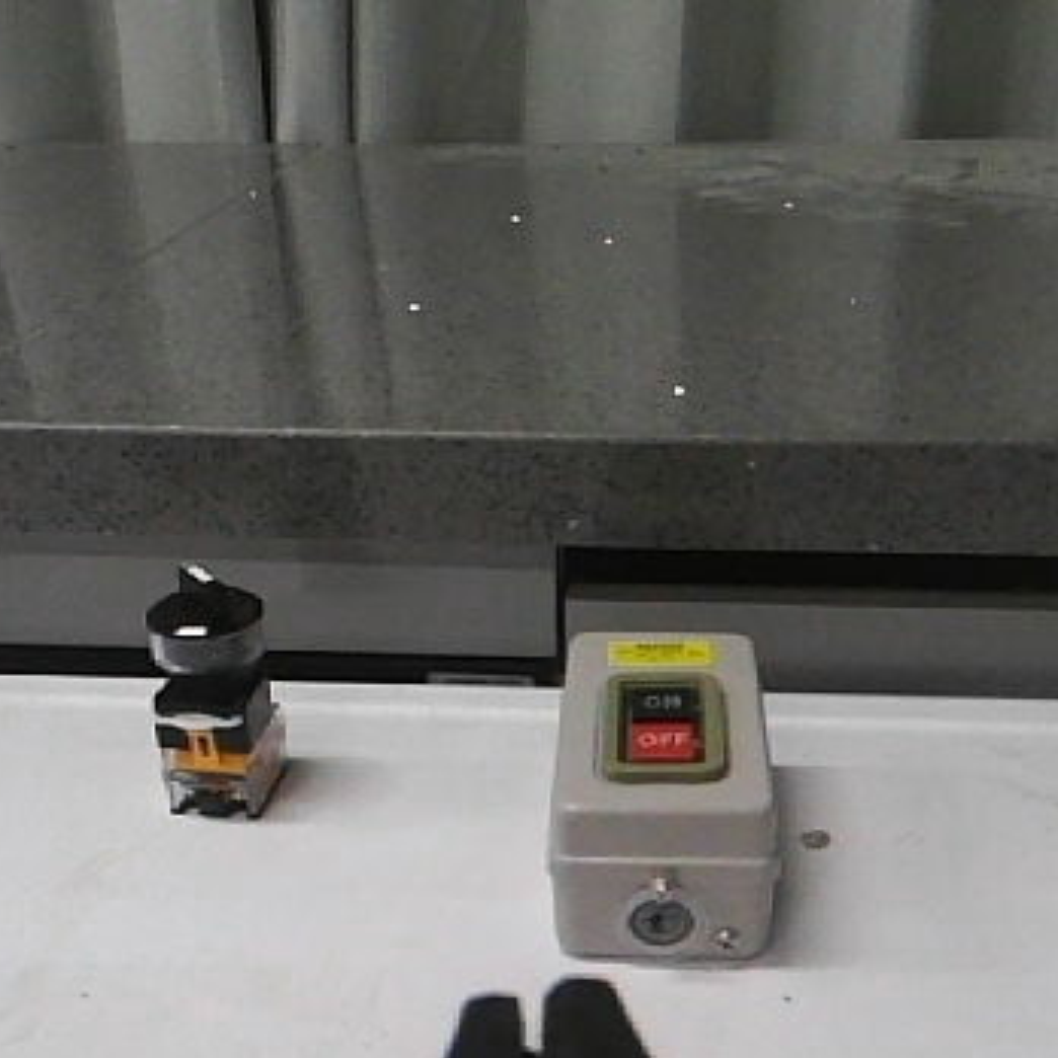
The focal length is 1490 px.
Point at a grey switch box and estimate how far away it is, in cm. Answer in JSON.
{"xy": [661, 804], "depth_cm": 37.6}
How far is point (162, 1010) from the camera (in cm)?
38.7
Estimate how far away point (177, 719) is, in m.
0.445
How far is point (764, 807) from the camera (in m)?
0.375
